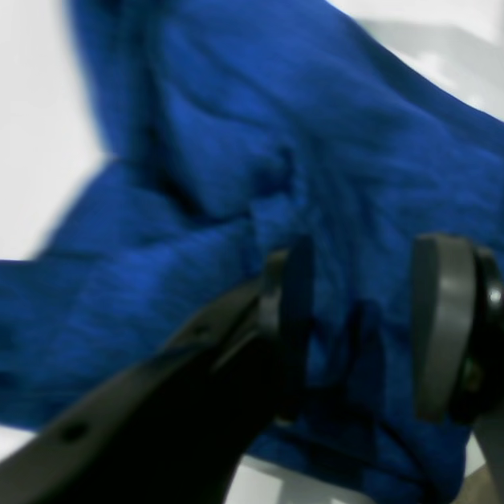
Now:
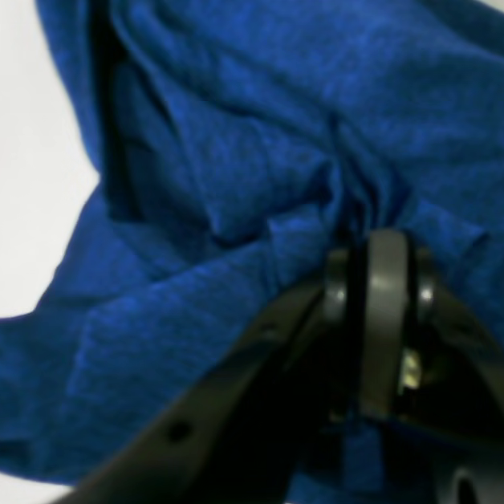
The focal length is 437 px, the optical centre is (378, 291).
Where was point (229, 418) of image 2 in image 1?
on the gripper
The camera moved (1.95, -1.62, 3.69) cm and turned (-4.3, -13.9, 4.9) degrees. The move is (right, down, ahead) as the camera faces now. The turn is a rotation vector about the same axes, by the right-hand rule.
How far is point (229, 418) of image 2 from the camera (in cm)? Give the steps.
Match in image 1: it moves with the camera, so can't triangulate
Estimated depth ≈ 6.5 cm
